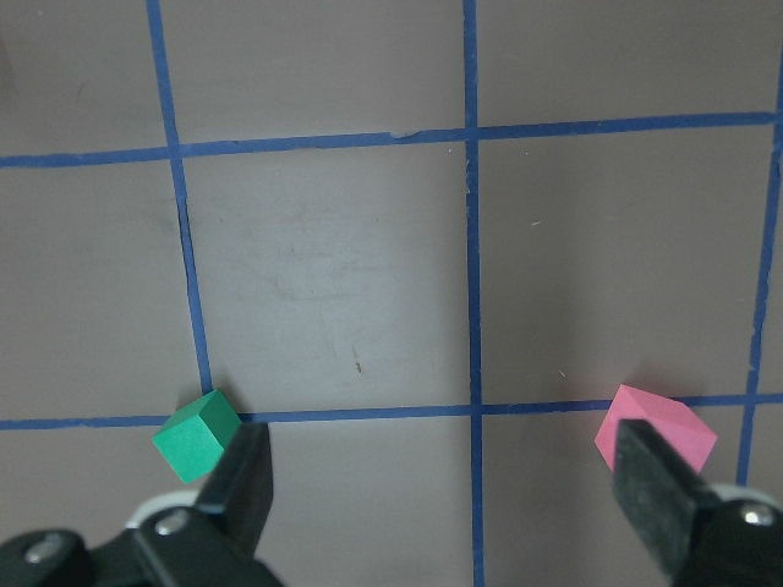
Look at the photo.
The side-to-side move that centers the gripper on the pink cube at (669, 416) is 8 in right.
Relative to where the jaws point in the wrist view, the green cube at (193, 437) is 5 in down.
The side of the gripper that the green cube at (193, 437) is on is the left.
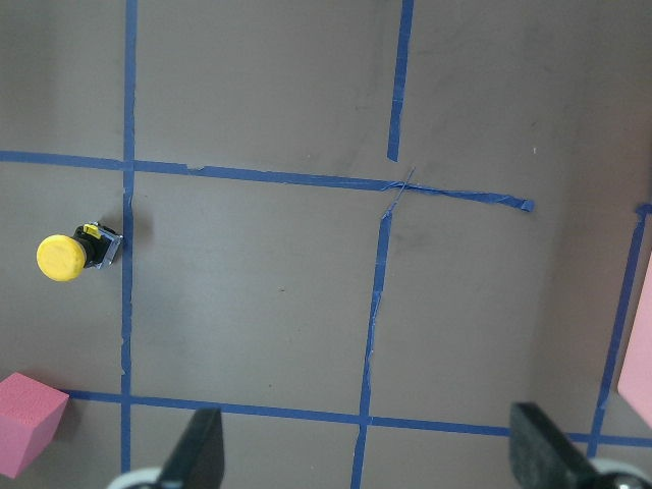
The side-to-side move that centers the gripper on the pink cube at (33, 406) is 12 in left.
